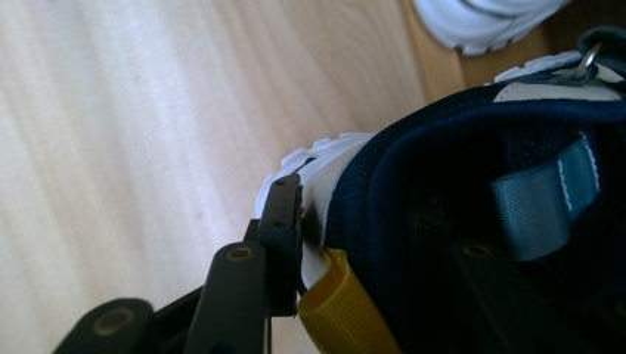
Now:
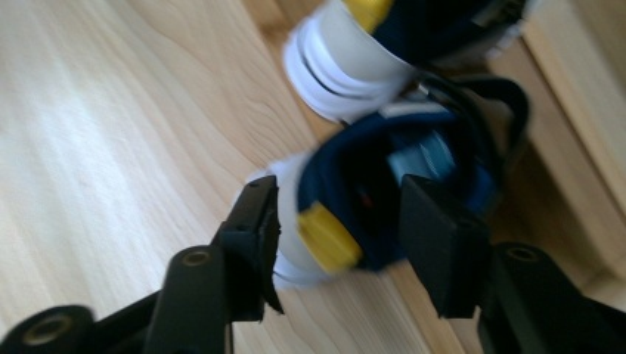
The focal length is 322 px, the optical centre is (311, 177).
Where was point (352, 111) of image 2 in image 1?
[483, 36]
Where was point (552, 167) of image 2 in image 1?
out of view
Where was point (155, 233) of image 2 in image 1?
[211, 150]
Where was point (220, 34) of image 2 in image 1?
out of view
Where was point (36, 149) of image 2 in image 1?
[89, 28]
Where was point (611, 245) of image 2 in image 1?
out of view
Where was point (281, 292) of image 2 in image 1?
hidden
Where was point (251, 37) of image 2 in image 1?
out of view
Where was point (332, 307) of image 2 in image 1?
hidden
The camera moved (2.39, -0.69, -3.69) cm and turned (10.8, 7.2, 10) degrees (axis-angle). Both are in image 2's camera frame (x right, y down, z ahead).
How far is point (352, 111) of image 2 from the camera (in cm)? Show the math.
Match in image 1: (483, 36)
Lens distortion: small
Corrected for the turn = (483, 36) rotated by (-10.8, -7.2, -10) degrees = (406, 88)
Parallax in x = 406 - 352 = 54 px
Pixels from centre = 406 - 311 = 95 px
Depth = (focal length · move right - pixels from centre · move ahead) / parallax = (322 · 2.39 - 95 · (-3.69)) / 54 = (769.58 - (-350.55)) / 54 = 1120.13 / 54 = 20.7 cm
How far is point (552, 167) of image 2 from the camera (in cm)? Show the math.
Match in image 1: out of view, so can't triangulate
Depth by eye ≈ 26.9 cm
